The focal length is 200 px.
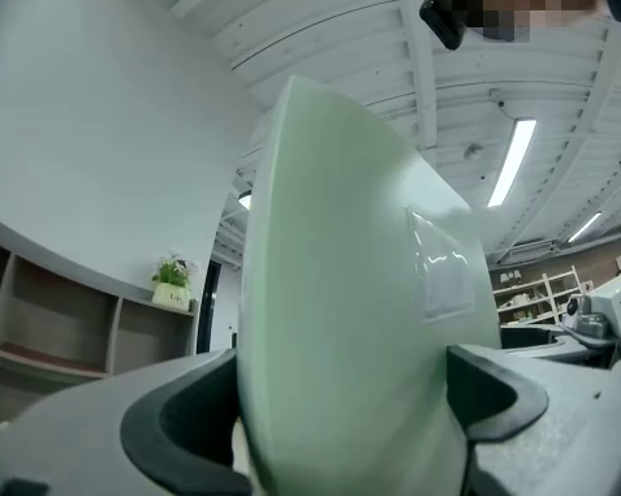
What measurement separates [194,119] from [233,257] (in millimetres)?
3534

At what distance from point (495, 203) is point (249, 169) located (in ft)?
9.41

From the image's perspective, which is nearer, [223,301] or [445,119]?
[445,119]

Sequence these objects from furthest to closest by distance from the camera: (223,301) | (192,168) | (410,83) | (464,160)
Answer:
(223,301), (464,160), (410,83), (192,168)

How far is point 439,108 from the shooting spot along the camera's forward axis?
50.61 inches

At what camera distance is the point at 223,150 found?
1090 mm

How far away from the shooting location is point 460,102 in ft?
3.86

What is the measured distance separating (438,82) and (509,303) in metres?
4.86

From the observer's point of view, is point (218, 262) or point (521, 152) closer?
point (521, 152)

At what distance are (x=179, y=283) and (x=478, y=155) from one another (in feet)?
7.09

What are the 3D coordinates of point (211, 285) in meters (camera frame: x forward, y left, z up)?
(4.195, 2.188, -0.800)

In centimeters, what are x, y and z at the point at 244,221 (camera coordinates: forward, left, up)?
(302.5, 102.1, 39.9)

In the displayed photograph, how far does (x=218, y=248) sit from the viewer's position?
12.721ft

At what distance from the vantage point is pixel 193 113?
90.5cm

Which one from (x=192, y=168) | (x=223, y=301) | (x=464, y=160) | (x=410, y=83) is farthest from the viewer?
(x=223, y=301)

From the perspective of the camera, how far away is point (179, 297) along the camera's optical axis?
0.64 meters

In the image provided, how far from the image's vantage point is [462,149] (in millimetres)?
1569

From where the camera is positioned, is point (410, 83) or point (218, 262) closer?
point (410, 83)

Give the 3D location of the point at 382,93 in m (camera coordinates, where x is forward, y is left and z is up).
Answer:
(1.286, -0.516, 1.263)

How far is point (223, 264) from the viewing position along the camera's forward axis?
449.3 cm

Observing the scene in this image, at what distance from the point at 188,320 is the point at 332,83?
1745mm

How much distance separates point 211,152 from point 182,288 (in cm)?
74.7

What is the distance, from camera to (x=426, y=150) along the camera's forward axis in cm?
148.9
